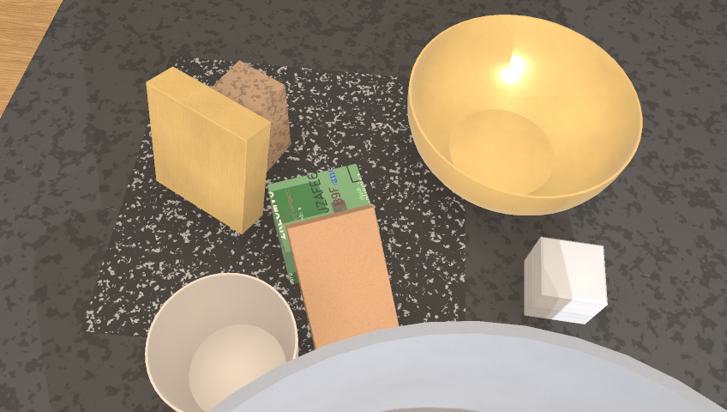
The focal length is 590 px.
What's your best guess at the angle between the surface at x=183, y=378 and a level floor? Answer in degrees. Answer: 73
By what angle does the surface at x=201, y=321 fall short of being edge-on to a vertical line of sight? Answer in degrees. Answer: 12
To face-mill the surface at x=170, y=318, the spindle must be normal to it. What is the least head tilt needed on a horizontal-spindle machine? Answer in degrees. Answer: 2
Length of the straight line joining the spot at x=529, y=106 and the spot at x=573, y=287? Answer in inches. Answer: 7.0
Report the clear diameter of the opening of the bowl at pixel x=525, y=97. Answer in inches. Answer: 6.5
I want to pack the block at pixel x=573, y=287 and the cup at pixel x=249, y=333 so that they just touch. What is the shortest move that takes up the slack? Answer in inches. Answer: 6.3
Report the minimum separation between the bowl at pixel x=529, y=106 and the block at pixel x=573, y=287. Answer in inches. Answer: 0.6
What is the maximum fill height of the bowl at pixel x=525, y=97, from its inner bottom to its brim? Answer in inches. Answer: 2.6
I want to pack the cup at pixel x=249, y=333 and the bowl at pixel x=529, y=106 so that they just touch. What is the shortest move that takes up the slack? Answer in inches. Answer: 5.5
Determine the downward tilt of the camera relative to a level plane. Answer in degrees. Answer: 60
